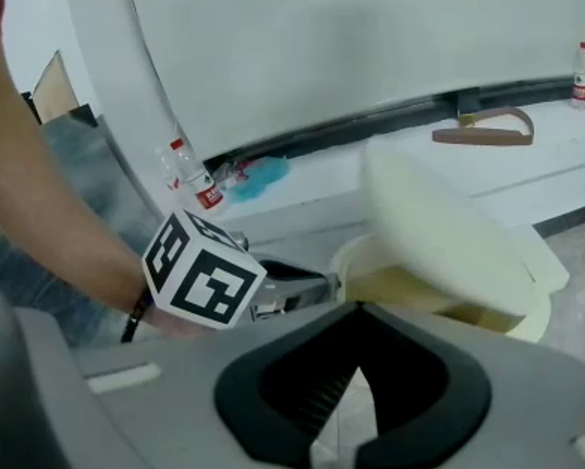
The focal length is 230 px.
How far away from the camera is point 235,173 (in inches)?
29.65

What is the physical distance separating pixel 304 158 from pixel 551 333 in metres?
0.94

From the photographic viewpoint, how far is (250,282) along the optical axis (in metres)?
0.19

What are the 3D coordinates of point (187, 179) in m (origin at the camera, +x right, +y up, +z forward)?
(-0.276, 0.134, 0.585)

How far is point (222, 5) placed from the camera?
42.3cm

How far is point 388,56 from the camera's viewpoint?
418 mm

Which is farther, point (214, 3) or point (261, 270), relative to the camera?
point (214, 3)

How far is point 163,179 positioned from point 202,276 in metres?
0.59

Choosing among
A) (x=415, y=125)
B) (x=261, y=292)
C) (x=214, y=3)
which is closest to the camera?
(x=261, y=292)

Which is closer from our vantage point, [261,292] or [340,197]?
[261,292]

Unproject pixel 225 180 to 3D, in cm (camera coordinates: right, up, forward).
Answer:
(-22.6, 17.1, 75.4)

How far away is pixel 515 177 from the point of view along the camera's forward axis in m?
0.36

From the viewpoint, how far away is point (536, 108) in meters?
0.37

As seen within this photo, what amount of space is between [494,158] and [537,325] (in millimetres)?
393

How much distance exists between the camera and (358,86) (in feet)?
1.60

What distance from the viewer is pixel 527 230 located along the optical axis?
206 millimetres

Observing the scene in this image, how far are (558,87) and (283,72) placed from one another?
37.72 inches

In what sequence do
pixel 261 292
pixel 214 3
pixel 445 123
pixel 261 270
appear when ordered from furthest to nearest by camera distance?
pixel 445 123 > pixel 214 3 > pixel 261 292 > pixel 261 270

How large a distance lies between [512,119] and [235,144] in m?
0.86

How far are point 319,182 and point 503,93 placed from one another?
27.12 inches

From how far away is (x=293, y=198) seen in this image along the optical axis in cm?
56.2

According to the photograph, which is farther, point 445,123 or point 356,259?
point 445,123

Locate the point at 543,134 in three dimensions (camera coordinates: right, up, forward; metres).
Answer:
(0.613, 0.234, 0.300)
